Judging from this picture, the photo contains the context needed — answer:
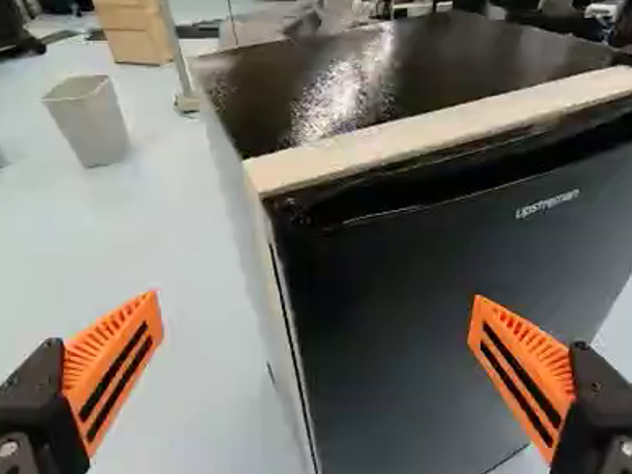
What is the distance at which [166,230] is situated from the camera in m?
1.596

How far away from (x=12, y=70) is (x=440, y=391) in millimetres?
4942

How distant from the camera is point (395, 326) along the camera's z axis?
366 millimetres

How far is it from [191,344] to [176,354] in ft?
0.153

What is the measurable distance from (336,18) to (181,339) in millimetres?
3030

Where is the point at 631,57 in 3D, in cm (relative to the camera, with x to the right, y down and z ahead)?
(34.1, -19.4, 40.2)

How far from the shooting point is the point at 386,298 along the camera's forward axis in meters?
0.335

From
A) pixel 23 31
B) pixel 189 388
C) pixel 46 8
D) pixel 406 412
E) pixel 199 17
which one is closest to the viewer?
pixel 406 412

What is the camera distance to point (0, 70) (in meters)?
3.822

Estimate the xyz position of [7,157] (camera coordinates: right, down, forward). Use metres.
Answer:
(-1.794, -0.465, 2.245)

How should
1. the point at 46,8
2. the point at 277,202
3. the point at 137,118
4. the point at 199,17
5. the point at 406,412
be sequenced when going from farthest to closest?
the point at 46,8 → the point at 199,17 → the point at 137,118 → the point at 406,412 → the point at 277,202

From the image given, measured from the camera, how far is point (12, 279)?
1.441m

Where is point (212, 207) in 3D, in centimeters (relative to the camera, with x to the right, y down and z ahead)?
(-44.8, -12.8, 169.3)

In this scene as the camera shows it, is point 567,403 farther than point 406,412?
No

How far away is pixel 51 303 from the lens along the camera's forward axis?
1.332 metres

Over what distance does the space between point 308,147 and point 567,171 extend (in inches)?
8.59

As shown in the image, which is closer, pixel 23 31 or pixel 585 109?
pixel 585 109

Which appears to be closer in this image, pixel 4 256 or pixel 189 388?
pixel 189 388

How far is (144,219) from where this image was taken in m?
1.669

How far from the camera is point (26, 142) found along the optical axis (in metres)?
2.391

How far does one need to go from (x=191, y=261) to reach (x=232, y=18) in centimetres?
381.0

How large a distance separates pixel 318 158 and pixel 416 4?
2.453m

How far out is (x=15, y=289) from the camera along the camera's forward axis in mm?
1401
